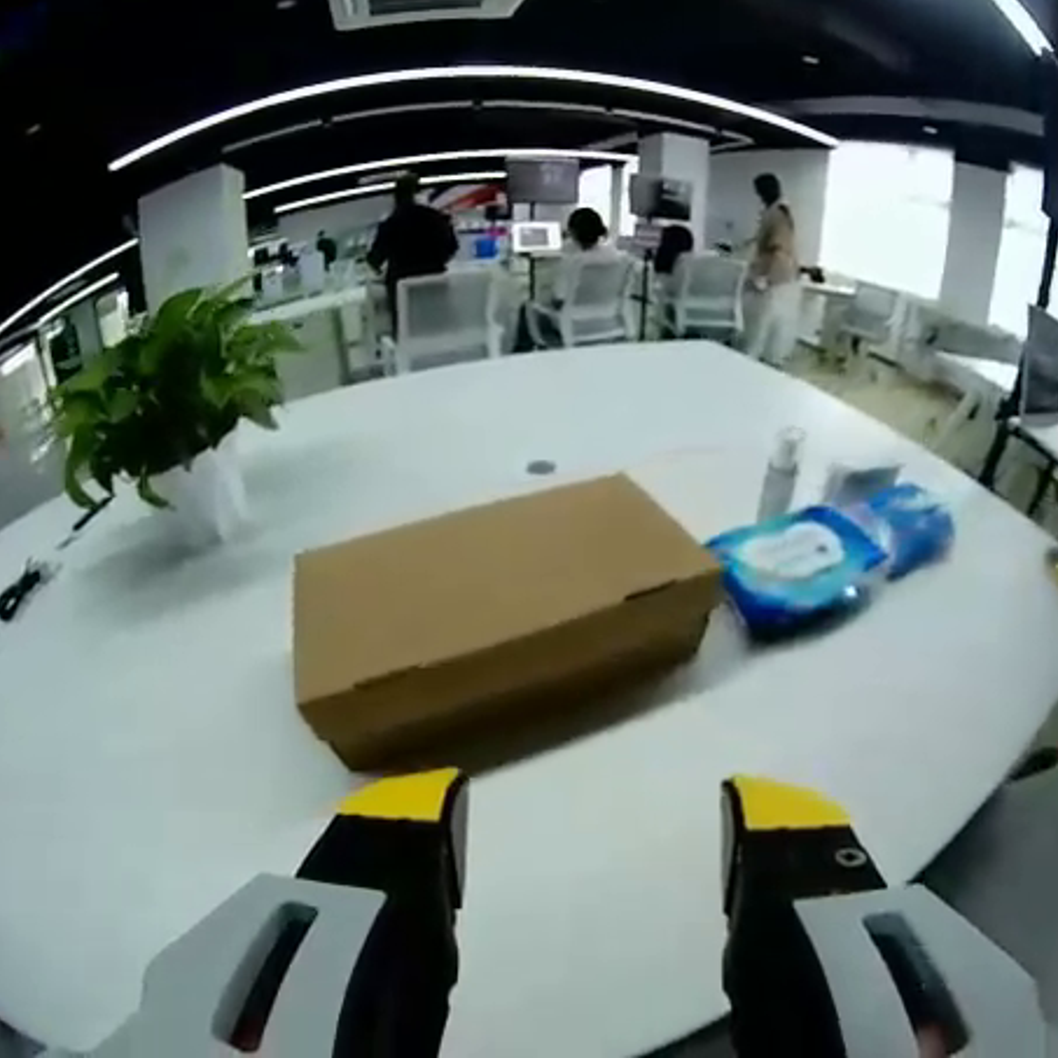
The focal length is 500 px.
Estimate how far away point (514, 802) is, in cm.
29.5
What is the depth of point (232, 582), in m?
0.46
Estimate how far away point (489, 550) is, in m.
0.36
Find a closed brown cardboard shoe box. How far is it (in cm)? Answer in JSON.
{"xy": [500, 610], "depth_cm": 31.1}
